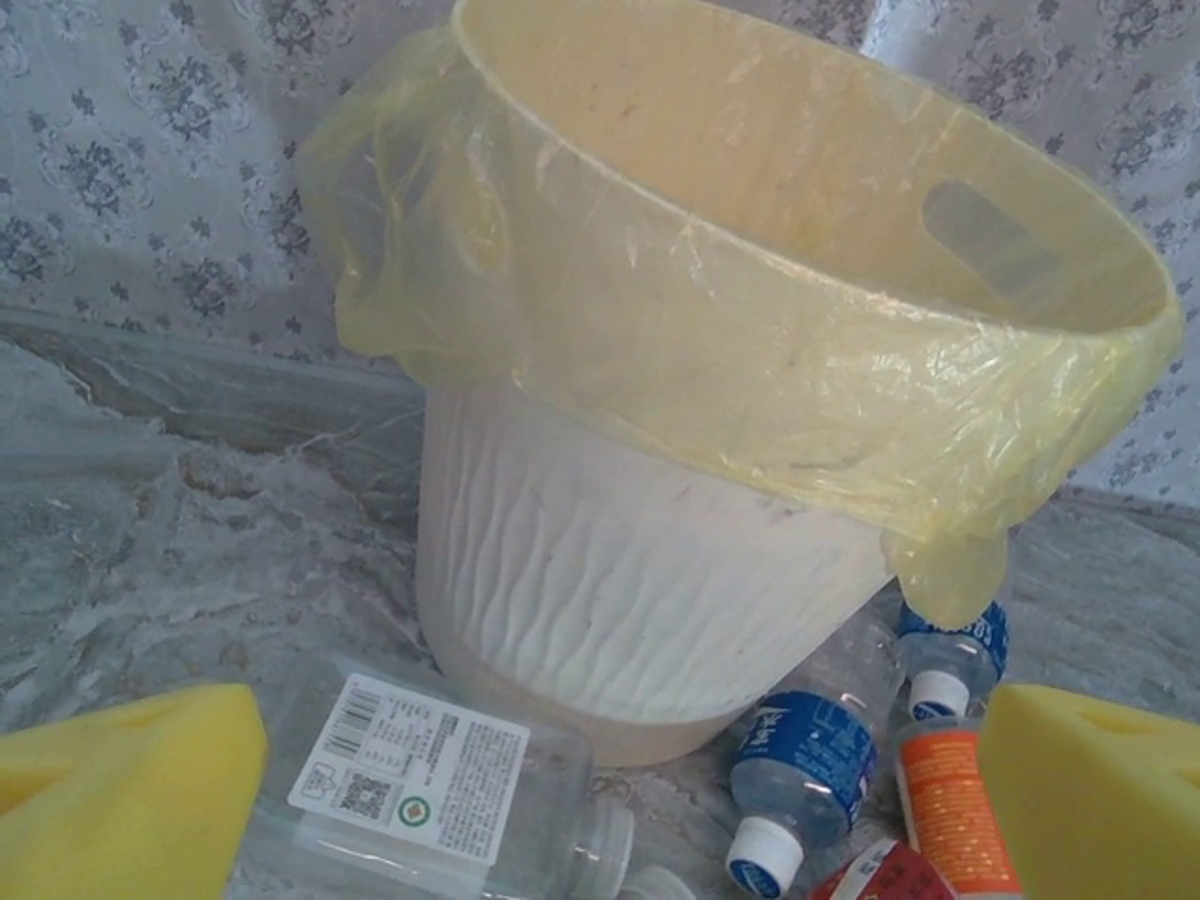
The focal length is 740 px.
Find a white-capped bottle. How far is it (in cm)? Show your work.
Pixel: (801, 773)
Edge pixels: (751, 730), (870, 776)
Apparent span = sqrt((870 - 751)^2 + (776 - 730)^2) = 128 px
True span: about 6.1 cm
Depth = focal length * true span / apparent span = 740 * 6.1 / 128 = 35.3 cm
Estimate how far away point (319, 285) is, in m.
0.511
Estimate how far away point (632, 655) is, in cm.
29.4
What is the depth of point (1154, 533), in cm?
68.8
